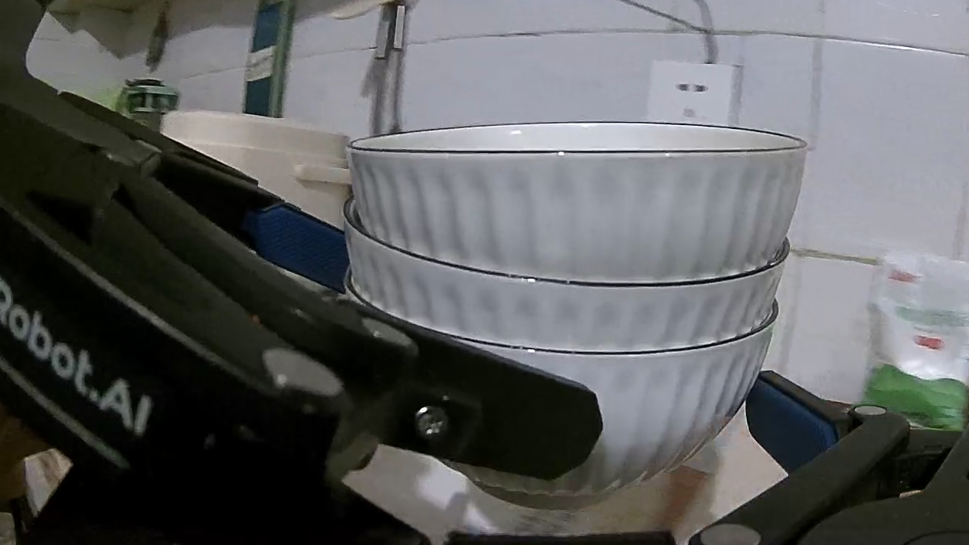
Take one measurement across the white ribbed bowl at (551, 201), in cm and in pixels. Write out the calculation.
True span ≈ 8.8 cm
Edges: (355, 202), (796, 202)
Span in the image = 796 - 355 = 441 px
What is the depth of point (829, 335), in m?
0.491
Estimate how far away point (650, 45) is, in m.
0.562
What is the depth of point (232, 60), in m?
0.943
